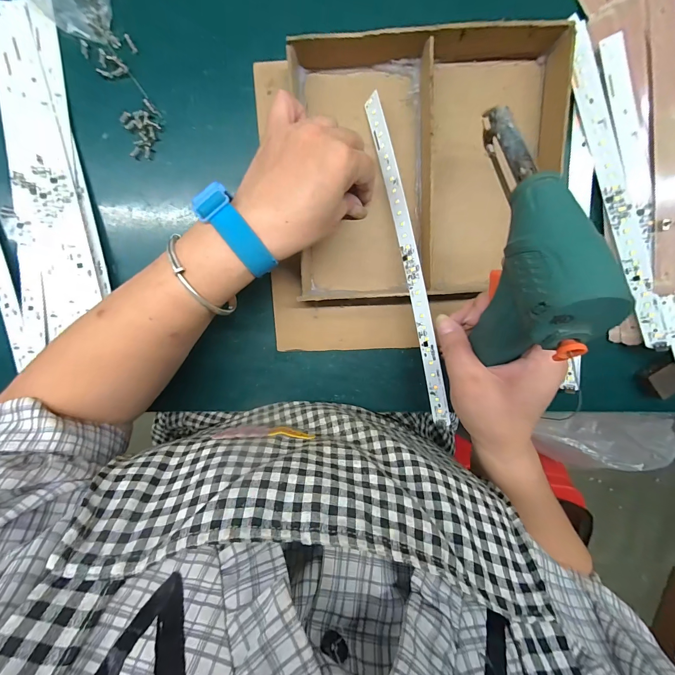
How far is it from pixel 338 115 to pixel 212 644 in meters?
0.358

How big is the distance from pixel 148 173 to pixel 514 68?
1.126 feet

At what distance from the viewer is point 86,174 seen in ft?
0.949

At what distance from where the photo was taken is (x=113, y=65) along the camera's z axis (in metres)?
0.273

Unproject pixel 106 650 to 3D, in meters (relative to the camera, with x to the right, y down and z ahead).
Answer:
(-0.090, 0.122, 0.120)

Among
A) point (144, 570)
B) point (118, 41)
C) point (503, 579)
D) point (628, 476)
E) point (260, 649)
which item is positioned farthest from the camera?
point (628, 476)

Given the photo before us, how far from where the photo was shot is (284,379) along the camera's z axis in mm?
323

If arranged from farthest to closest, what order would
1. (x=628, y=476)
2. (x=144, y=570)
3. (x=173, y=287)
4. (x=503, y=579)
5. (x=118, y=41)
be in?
1. (x=628, y=476)
2. (x=118, y=41)
3. (x=173, y=287)
4. (x=503, y=579)
5. (x=144, y=570)

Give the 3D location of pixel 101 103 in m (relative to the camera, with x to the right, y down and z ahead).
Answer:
(-0.214, -0.212, 0.280)

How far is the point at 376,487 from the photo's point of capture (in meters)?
0.186

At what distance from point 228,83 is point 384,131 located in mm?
151

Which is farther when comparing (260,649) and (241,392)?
(241,392)

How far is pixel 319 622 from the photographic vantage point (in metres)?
0.147

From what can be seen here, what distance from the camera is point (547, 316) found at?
14.5 cm

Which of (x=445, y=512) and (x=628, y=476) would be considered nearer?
(x=445, y=512)

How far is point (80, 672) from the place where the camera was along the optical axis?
0.376 ft

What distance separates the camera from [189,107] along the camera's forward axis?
0.282m

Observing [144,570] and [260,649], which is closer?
[260,649]

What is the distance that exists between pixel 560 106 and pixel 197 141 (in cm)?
31.3

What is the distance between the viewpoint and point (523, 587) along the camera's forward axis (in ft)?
0.556

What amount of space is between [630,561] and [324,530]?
67.77 inches

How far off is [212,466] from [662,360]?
409mm

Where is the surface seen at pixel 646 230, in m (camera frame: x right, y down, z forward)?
(0.274, -0.095, 0.273)
